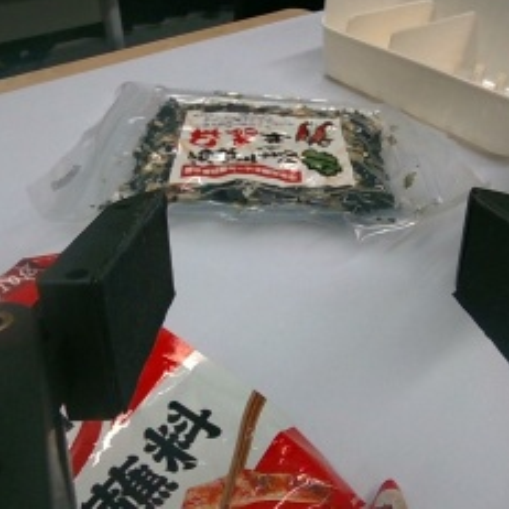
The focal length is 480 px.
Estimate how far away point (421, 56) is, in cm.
43.5
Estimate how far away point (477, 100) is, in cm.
35.7
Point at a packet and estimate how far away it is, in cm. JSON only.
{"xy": [250, 157], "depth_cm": 32.3}
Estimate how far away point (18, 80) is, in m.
0.462
